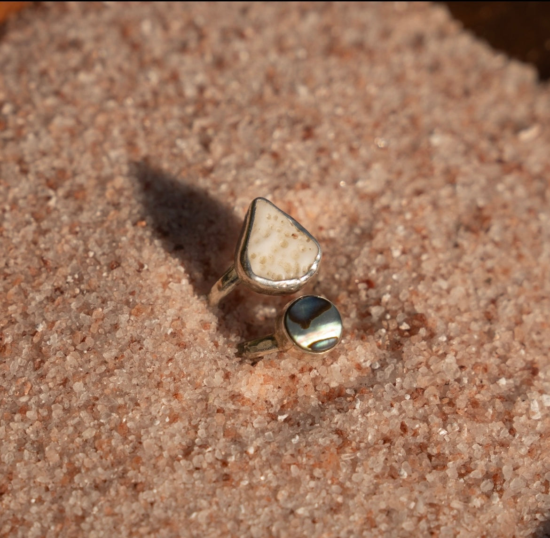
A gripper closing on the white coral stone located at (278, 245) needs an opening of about 10 mm.
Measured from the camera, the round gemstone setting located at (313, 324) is 138 mm away.
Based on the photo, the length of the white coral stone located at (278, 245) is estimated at 14 mm.
